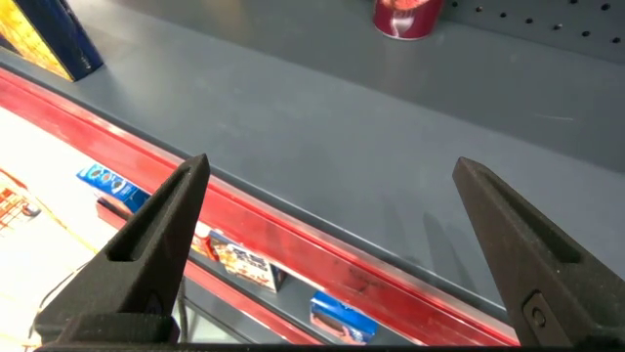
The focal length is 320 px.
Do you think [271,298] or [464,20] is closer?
[464,20]

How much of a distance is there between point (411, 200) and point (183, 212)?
5.28 inches

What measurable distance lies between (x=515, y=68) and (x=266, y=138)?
219mm

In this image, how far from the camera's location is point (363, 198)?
186 millimetres

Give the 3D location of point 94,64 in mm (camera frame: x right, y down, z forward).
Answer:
(-162, -84, 240)

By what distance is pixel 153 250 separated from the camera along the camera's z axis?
7.6 centimetres

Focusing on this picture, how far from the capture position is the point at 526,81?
0.257 m

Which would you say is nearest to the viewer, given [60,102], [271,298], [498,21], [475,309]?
[475,309]

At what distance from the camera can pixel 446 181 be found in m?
0.196

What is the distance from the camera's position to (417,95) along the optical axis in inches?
9.43

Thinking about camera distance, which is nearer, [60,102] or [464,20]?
[60,102]

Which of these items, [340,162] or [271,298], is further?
[271,298]

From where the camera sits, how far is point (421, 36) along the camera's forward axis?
1.061 feet

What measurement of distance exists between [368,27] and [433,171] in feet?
0.553

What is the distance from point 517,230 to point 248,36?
0.252m

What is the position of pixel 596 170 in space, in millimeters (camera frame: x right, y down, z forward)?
(190, -3, 212)

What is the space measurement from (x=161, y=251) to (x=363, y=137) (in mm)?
156

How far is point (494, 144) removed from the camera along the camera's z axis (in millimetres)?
221

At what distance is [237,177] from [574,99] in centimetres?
26.2

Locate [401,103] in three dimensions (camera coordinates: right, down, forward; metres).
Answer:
(0.067, -0.052, 0.233)

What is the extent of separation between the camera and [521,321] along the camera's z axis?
83mm

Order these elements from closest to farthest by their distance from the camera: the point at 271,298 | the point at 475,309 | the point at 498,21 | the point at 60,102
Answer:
the point at 475,309 → the point at 60,102 → the point at 498,21 → the point at 271,298

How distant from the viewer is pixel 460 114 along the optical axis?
0.757ft
